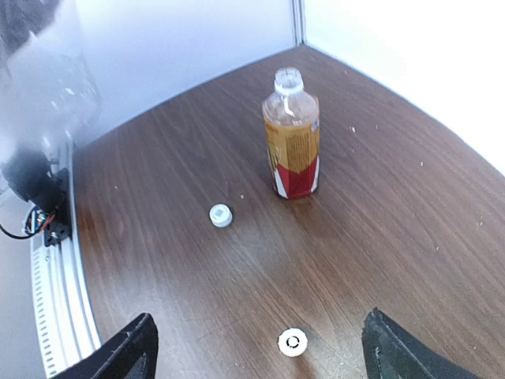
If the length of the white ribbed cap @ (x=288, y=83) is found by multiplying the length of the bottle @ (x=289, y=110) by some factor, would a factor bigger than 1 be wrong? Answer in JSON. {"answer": "yes"}
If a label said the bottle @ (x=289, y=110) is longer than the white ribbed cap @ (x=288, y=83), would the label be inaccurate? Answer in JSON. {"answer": "no"}
